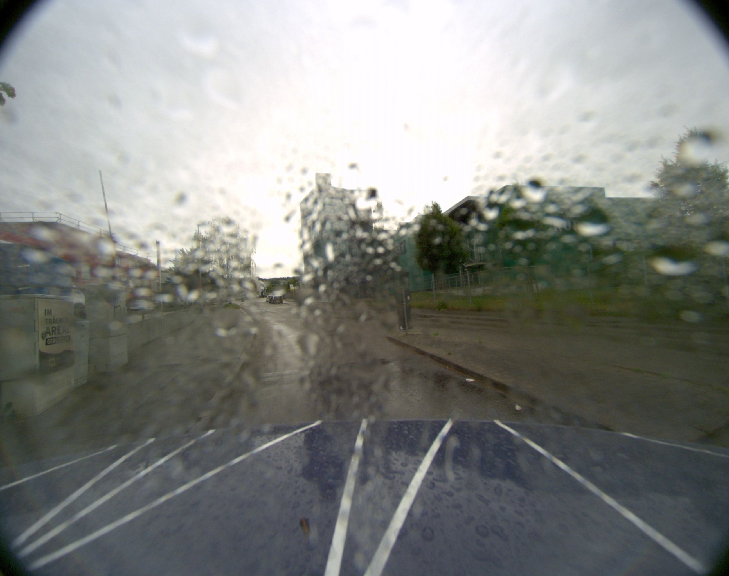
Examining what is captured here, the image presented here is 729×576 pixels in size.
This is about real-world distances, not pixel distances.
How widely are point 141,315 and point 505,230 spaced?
1611 centimetres

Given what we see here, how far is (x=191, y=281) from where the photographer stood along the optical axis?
3510 centimetres

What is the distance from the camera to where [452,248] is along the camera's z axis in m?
18.2

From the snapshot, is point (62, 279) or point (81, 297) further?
point (62, 279)

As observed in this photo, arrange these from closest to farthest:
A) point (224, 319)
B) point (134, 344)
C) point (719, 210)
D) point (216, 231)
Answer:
point (134, 344) < point (719, 210) < point (224, 319) < point (216, 231)

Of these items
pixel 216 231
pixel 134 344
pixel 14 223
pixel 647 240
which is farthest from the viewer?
pixel 216 231

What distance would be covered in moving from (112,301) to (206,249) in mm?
39363

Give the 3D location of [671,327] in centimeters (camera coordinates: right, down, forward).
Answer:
(1023, 123, 856)

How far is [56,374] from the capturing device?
11.1 feet

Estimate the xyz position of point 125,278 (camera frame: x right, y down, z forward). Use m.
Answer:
(-36.69, -1.96, 38.99)

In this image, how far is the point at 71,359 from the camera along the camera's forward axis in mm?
3763

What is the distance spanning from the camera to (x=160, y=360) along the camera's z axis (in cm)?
598

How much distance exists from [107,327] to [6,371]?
6.11ft

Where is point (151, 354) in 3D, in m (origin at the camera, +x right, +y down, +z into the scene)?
(-5.59, 1.66, 6.68)

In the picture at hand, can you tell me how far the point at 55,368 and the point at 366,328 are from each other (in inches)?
332

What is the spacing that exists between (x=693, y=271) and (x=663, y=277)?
3.63 ft

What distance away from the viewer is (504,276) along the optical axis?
654 inches

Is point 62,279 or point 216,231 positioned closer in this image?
point 62,279

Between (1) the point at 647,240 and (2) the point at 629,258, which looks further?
(1) the point at 647,240

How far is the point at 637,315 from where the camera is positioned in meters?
9.46

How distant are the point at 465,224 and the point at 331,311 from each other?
664 inches

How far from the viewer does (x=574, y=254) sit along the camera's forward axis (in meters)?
17.9

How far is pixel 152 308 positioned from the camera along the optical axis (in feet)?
27.4
